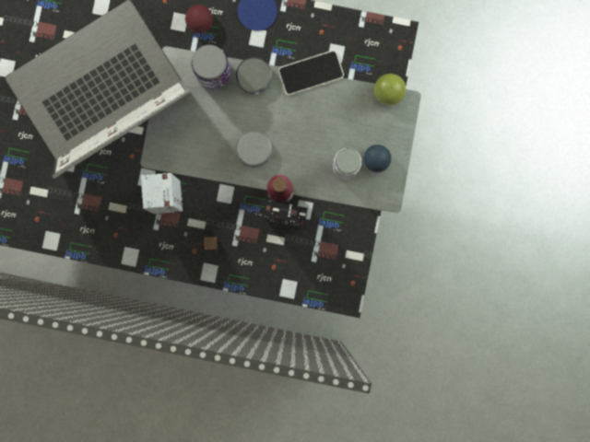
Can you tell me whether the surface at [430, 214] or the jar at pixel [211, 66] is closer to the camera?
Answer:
The jar at pixel [211, 66].
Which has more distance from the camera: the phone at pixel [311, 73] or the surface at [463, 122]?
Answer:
The surface at [463, 122].
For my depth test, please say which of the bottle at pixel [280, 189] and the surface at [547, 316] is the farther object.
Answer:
The surface at [547, 316].
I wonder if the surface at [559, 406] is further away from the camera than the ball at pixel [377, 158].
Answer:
Yes.
